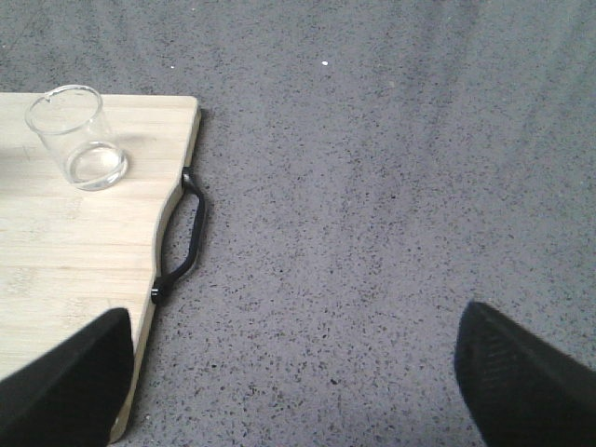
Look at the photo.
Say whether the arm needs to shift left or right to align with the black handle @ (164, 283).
Left.

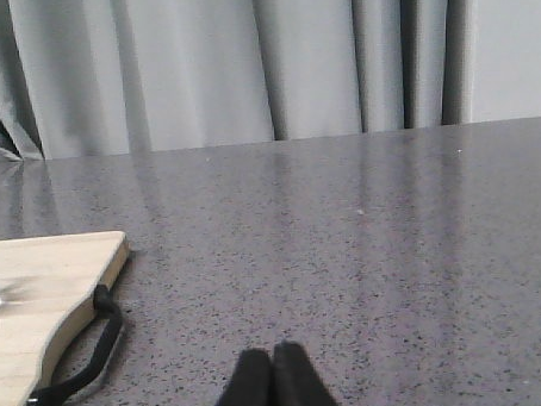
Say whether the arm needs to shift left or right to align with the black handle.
Left.

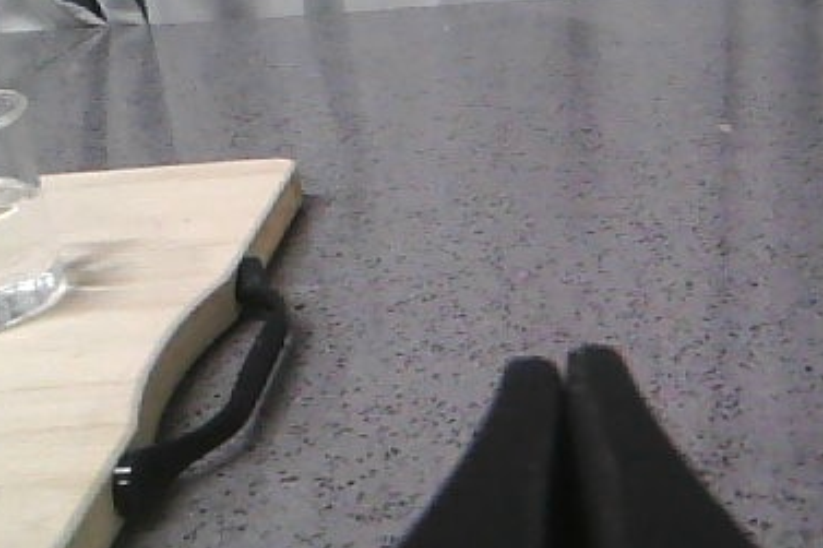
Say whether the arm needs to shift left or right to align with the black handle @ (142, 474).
Left.

